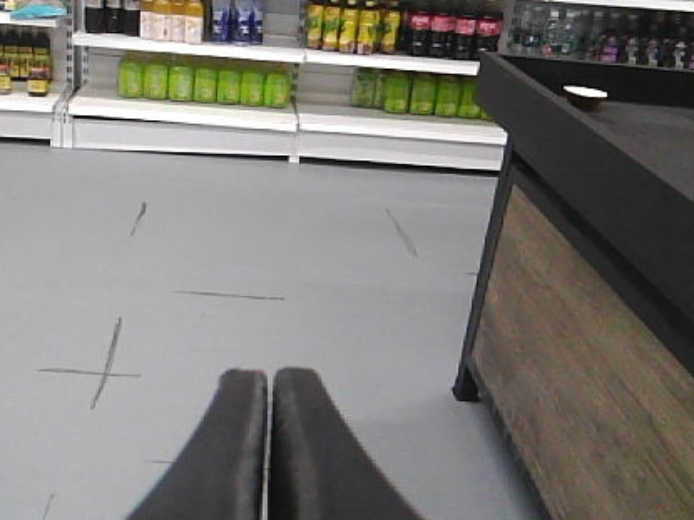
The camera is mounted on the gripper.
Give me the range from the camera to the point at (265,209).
Approximately 9.3 ft.
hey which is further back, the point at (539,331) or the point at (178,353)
The point at (178,353) sits farther back.
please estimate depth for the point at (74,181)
It's roughly 9.3 ft from the lens.
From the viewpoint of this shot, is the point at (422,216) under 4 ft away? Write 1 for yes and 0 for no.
0
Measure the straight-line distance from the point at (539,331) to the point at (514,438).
Roughly 0.7 ft.
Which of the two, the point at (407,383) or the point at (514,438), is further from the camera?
The point at (407,383) is more distant.
